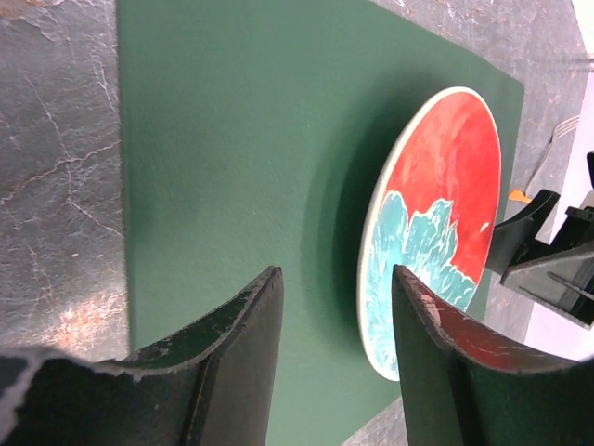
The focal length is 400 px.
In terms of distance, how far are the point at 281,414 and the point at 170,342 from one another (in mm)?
180

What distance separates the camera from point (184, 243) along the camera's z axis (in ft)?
0.56

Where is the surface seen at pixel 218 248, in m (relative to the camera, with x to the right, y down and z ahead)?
(-0.034, 0.011, 0.183)

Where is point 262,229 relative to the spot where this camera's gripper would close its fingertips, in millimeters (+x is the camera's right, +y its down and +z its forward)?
(-31, -16, 49)

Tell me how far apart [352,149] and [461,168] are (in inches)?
5.08

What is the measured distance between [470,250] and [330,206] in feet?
0.63

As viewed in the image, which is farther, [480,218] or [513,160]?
[513,160]

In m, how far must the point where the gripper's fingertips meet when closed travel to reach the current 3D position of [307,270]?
0.08

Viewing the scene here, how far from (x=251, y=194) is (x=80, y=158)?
0.07m

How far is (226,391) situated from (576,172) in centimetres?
88.2

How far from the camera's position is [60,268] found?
14.0 cm

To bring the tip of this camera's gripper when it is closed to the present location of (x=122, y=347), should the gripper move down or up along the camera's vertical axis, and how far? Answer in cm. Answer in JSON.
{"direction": "down", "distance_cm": 2.9}

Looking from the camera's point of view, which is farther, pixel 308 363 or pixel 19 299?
pixel 308 363

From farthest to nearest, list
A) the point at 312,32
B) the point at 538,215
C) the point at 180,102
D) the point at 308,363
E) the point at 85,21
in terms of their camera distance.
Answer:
the point at 538,215 → the point at 308,363 → the point at 312,32 → the point at 180,102 → the point at 85,21

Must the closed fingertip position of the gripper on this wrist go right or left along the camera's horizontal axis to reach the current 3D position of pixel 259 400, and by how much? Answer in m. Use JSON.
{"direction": "left", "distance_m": 0.024}

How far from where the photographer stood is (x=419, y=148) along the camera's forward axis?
0.26 metres

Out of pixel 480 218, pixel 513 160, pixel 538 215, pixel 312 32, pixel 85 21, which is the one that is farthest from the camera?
pixel 513 160

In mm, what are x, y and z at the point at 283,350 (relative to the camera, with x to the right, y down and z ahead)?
(-7, 72, 228)

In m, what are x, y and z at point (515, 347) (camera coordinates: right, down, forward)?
(0.042, 0.024, 0.073)

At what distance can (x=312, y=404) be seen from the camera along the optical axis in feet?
0.85

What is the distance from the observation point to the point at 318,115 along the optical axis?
207 mm

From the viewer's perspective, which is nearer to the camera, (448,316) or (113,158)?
(448,316)

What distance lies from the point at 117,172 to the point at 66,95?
28 mm

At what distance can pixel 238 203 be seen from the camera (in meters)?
0.18

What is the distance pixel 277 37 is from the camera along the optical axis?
18.0cm

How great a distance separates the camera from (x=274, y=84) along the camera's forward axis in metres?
0.18

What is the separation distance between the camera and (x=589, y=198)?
0.36 meters
